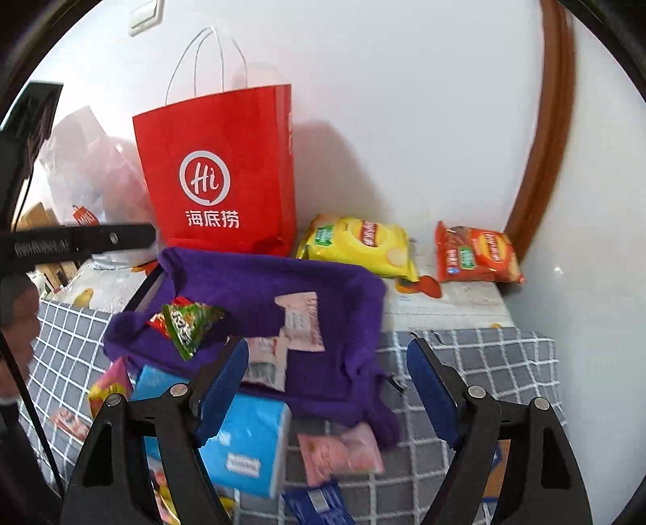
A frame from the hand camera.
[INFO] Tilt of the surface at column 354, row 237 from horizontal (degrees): 17
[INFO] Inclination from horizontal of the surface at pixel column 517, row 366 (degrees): 0
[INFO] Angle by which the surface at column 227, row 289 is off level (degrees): 5
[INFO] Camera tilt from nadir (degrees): 52
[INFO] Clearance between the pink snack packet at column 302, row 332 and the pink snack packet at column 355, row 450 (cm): 10.3
